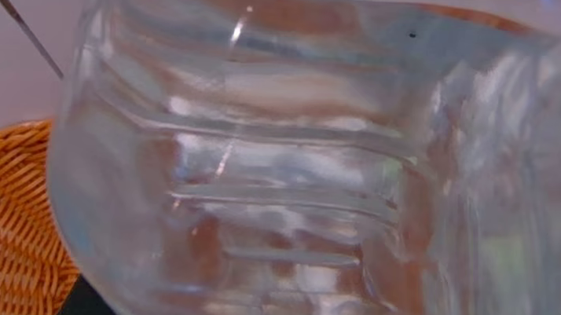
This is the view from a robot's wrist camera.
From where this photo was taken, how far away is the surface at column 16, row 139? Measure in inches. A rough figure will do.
About 11 in from the camera.
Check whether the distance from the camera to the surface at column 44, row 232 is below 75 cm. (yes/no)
yes
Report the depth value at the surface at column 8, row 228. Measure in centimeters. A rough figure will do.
It's 29 cm away.
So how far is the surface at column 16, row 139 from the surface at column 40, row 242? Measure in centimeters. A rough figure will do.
The distance is about 7 cm.
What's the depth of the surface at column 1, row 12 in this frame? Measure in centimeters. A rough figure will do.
Maybe 25 cm.
